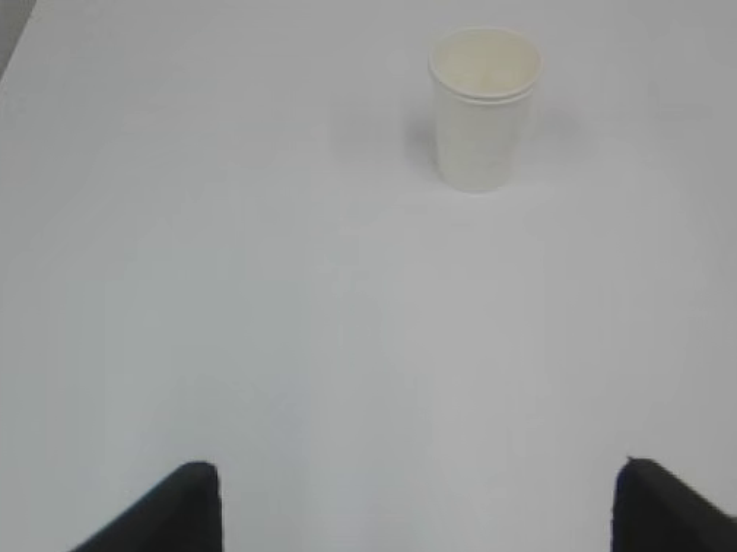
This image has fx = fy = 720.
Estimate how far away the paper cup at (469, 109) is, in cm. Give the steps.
Physical size ≈ 5.9 cm
Edge pixels: (435, 109), (529, 109)
Size in pixels = 529 − 435 = 94 px
Depth = focal length × physical size ÷ size in pixels = 720 × 5.9 ÷ 94 = 45.2 cm
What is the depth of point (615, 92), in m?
0.569
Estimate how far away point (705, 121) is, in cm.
54.7
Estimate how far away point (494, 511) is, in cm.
36.5
